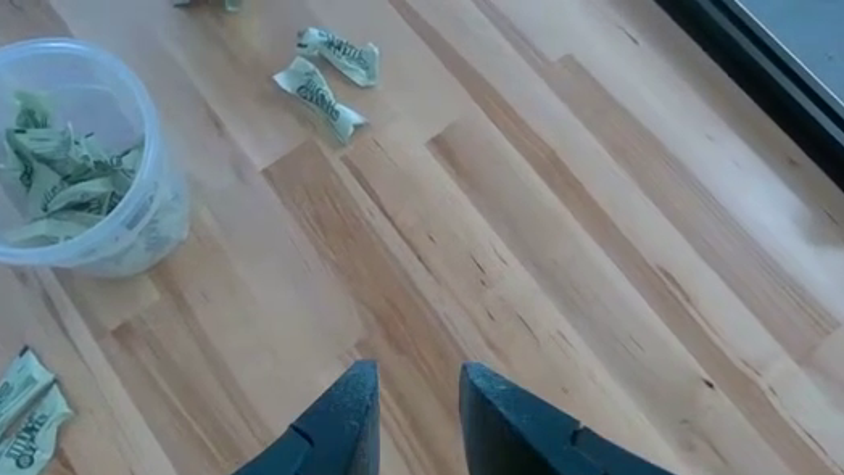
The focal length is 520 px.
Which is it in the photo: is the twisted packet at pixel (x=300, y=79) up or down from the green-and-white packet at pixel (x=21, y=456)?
up
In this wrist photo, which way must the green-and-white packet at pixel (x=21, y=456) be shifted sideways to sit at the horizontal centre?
right
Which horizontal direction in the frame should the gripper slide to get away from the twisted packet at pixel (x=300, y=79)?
right
